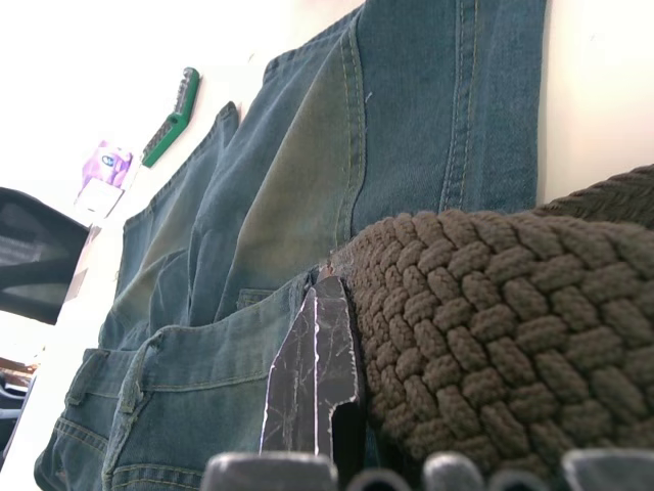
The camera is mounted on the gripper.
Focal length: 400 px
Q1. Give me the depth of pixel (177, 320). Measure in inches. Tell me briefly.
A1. That's 12.2 inches.

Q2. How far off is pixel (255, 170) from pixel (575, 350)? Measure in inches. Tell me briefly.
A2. Just about 10.2 inches.

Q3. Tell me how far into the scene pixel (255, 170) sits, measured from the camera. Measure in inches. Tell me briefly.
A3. Approximately 11.4 inches.

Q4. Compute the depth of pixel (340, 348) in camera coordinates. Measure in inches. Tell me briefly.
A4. That's 2.7 inches.

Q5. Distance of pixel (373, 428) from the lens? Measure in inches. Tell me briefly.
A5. Estimated at 2.6 inches.

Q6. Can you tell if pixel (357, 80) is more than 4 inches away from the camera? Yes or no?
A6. Yes.

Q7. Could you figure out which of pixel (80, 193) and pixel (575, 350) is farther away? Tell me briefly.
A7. My answer is pixel (80, 193).

